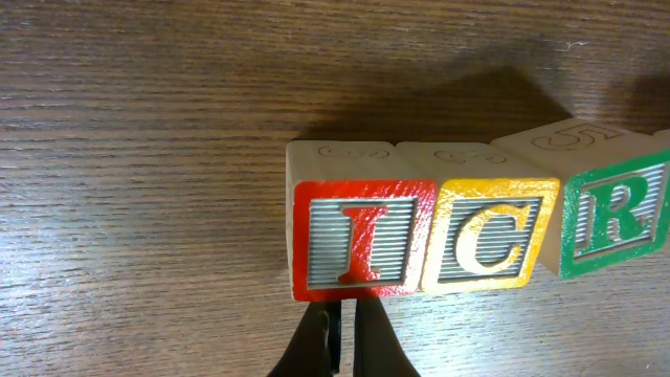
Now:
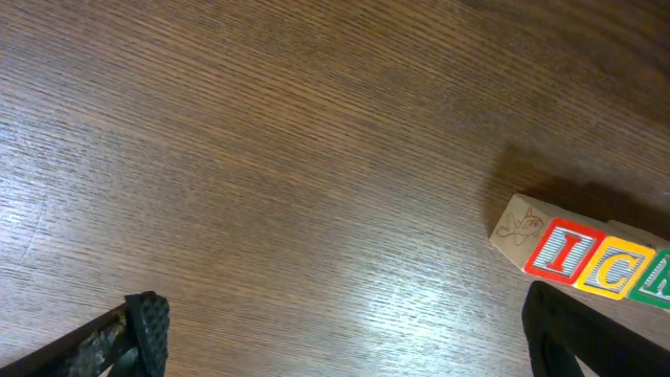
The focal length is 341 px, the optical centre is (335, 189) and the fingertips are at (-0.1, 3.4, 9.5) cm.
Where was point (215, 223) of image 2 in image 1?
out of view
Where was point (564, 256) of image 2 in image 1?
[366, 248]
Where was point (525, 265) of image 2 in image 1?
[294, 291]
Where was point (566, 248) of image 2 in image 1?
[361, 233]
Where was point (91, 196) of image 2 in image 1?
out of view
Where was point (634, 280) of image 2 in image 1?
[539, 243]
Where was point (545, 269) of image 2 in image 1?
[341, 283]
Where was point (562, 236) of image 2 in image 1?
[340, 212]
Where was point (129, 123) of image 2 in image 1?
out of view
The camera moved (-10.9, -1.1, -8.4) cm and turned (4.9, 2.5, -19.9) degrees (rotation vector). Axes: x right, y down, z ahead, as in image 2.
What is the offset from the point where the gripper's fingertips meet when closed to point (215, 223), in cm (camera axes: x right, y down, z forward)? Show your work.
Match in image 1: out of view, so can't triangulate
Depth by eye ≈ 16.8 cm
Right of the camera = (x - centre x) * depth / focal length = (215 - 335) * 16.8 / 341 = -5.9 cm
Down from the camera = (y - centre y) * depth / focal length = (223 - 189) * 16.8 / 341 = 1.7 cm
Offset = (right, down, depth) - fingertips = (-5.9, 1.7, 16.8) - (-0.1, 3.4, 9.5) = (-5.8, -1.7, 7.3) cm
Between the fingers? no
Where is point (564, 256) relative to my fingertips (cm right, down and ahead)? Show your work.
Match in image 1: (366, 248)
Lens distortion: small
With the camera's turn undone = (366, 248) rotated by (-4.9, -2.5, 19.9) degrees = (324, 283)
Disparity in x = 324 - 564 = -240 px
Pixels from centre = 324 - 335 = -11 px
Depth = (focal length * move right - pixels from centre * move ahead) / disparity = (341 * (-10.9) - (-11) * (-8.4)) / (-240) = (-3716.9 - 92.4) / (-240) = -3809.3 / (-240) = 15.9 cm
Right of the camera = (x - centre x) * depth / focal length = (564 - 335) * 15.9 / 341 = 10.7 cm
Down from the camera = (y - centre y) * depth / focal length = (256 - 189) * 15.9 / 341 = 3.1 cm
Offset = (right, down, depth) - fingertips = (10.7, 3.1, 15.9) - (-0.1, 3.4, 9.5) = (10.8, -0.3, 6.4) cm
Between the fingers? no
